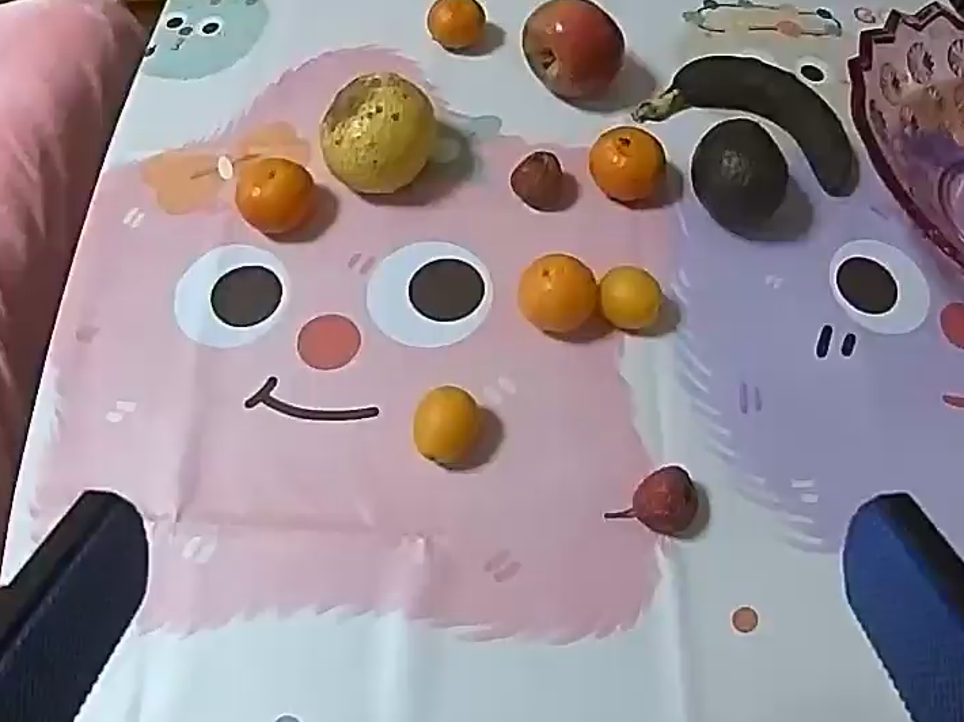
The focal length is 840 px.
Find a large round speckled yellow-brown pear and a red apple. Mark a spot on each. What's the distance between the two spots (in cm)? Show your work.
Large round speckled yellow-brown pear: pixel (374, 137), depth ≈ 46.0 cm
Red apple: pixel (570, 40), depth ≈ 50.3 cm
Difference in the image plane ≈ 13.3 cm
Depth difference = 50.3 - 46.0 = 4.3 cm
Total distance = √(difference in the image plane² + depth difference²) = √(13.3² + 4.3²) = 14.0 cm
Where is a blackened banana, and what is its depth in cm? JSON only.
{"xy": [713, 82], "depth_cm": 53.2}
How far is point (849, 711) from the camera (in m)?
0.322
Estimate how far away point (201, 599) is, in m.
0.357
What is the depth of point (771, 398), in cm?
41.8
